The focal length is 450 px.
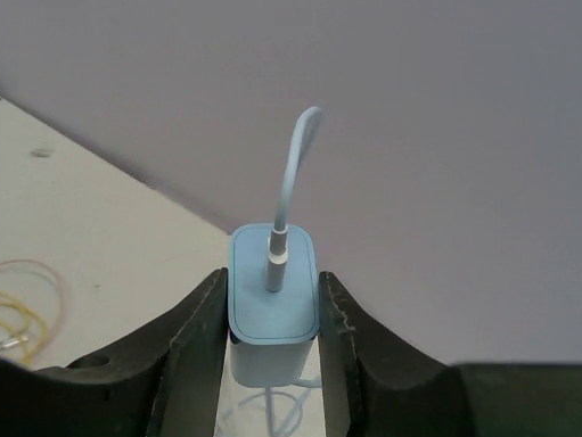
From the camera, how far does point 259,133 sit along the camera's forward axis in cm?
49.7

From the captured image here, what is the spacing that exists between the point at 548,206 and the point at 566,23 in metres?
0.145

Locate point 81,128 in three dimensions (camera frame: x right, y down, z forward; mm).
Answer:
(-312, -134, 665)

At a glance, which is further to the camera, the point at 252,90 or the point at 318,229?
the point at 318,229

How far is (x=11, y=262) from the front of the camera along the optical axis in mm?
505

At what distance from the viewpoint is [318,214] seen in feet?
1.684

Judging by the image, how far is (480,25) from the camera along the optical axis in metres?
0.335

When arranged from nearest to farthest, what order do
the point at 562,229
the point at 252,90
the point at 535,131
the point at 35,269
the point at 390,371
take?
the point at 390,371 → the point at 535,131 → the point at 562,229 → the point at 252,90 → the point at 35,269

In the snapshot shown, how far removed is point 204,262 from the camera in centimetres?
56.5

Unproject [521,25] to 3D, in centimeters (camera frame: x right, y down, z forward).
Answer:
(16.6, -13.9, 32.2)

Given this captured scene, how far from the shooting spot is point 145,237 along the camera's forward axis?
0.575m

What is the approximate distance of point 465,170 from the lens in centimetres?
39.8

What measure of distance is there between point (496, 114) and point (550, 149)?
0.051 meters

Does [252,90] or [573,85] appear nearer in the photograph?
[573,85]

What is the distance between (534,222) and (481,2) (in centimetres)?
18.9

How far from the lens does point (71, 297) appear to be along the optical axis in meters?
0.488

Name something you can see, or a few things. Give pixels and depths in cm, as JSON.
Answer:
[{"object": "light blue plug", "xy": [273, 314], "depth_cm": 13.4}]
